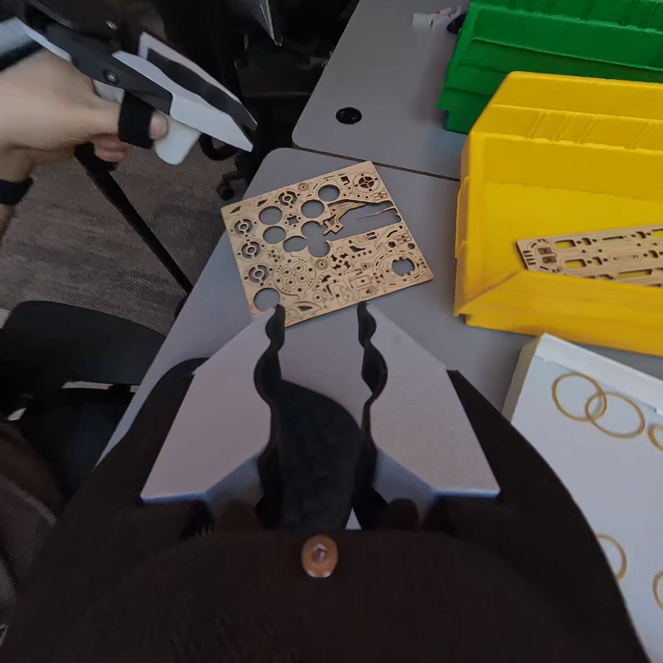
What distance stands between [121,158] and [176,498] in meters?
0.33

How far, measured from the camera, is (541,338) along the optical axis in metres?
0.26

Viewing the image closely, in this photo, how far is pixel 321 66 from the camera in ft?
2.28

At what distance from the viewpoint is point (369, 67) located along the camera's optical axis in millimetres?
477

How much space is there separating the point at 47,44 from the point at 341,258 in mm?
252

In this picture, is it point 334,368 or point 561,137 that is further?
point 561,137

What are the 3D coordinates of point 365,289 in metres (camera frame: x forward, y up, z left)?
(0.310, 0.041, -0.033)

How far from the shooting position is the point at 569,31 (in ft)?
1.43

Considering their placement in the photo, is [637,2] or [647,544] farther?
[637,2]

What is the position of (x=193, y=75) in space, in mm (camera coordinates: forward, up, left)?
(266, 214, 116)

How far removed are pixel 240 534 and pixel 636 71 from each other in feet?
1.59

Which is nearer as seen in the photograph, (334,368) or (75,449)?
(334,368)

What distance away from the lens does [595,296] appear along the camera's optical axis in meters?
0.21

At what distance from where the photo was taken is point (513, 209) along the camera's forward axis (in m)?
0.35

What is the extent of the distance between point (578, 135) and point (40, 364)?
2.155 ft

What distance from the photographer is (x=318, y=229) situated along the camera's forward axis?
0.35m

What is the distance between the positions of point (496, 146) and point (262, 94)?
0.54m

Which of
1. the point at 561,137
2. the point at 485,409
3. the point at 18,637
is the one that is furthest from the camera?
the point at 561,137

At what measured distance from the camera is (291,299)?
12.05 inches

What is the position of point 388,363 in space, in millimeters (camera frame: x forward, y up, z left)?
(98, -10, -18)

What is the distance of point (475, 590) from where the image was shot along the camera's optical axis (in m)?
0.05

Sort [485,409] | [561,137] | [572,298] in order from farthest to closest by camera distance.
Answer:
[561,137]
[572,298]
[485,409]

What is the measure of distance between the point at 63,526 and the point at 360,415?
0.23 metres
